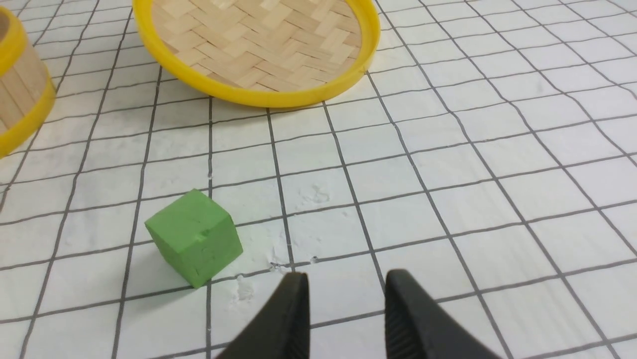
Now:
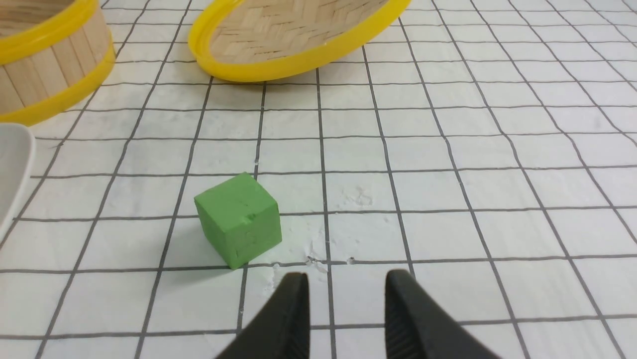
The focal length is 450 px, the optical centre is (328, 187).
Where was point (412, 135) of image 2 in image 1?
[362, 126]
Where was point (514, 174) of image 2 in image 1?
[464, 150]
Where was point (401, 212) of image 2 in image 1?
[359, 204]
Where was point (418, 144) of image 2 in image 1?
[368, 134]
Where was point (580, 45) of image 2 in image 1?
[516, 14]
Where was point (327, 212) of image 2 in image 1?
[286, 215]
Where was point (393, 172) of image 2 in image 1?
[347, 166]
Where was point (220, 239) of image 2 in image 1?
[177, 259]
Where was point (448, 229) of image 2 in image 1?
[406, 213]
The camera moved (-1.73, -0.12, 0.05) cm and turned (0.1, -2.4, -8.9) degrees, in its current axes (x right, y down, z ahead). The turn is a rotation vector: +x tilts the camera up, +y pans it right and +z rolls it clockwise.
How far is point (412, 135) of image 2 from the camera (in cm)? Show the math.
Match in image 1: (362, 126)
Lens distortion: small
Without the rotation = (362, 126) rotated by (-0.1, 2.4, 8.9) degrees = (390, 134)
Disparity in x = 390 - 412 = -22 px
Pixels from centre = 390 - 328 = 62 px
Depth = (focal length × move right - pixels from centre × move ahead) / disparity = (450 × (-1.73) - 62 × 0.05) / (-22) = (-778.5 - 3.1) / (-22) = -781.6 / (-22) = 35.5 cm
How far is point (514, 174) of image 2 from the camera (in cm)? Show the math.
Match in image 1: (464, 150)
Lens distortion: small
Without the rotation = (464, 150) rotated by (-0.1, 2.4, 8.9) degrees = (489, 174)
Disparity in x = 489 - 514 = -25 px
Pixels from centre = 489 - 328 = 161 px
Depth = (focal length × move right - pixels from centre × move ahead) / disparity = (450 × (-1.73) - 161 × 0.05) / (-25) = (-778.5 - 8.05) / (-25) = -786.55 / (-25) = 31.5 cm
